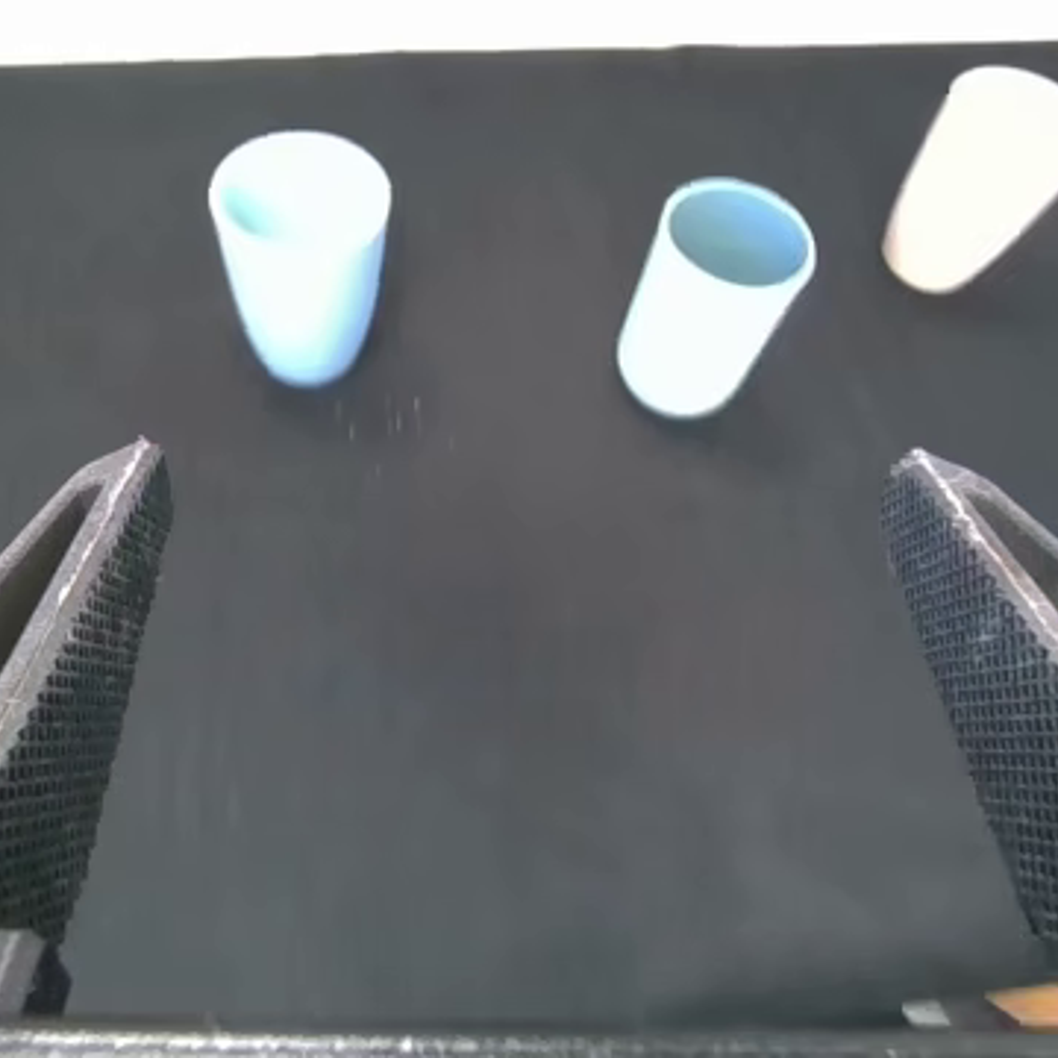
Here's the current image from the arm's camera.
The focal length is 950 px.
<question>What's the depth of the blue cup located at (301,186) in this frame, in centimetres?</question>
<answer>around 44.5 centimetres</answer>
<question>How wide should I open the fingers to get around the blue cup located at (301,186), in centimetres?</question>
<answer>around 6.8 centimetres</answer>
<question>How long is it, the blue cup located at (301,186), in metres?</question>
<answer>around 0.116 metres</answer>
